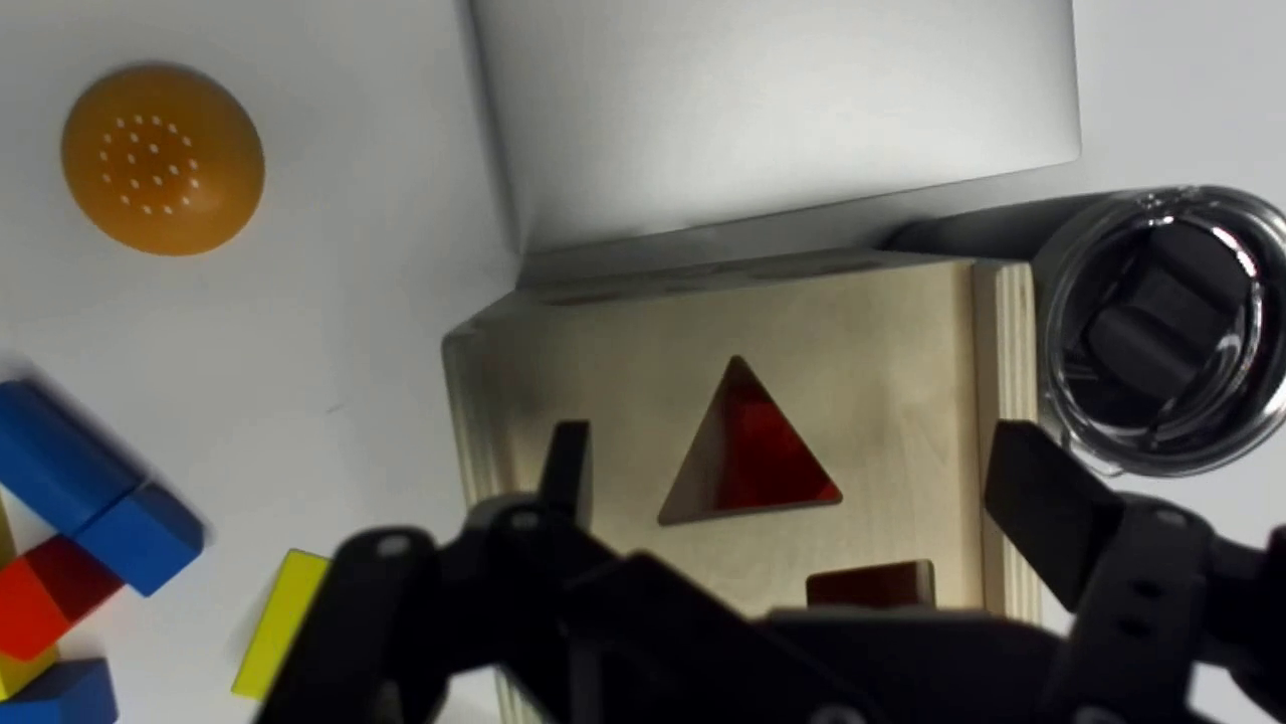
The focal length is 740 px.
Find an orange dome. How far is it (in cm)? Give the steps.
Pixel: (163, 152)
Edge pixels: (163, 65), (163, 254)
Apparent span = 254 - 65 = 189 px
Physical span ≈ 6.8 cm
Distance from the camera = focal length × physical span / apparent span = 740 × 6.8 / 189 = 26.6 cm
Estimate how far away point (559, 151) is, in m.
0.28
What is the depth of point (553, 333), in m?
0.17
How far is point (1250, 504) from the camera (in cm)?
34.7
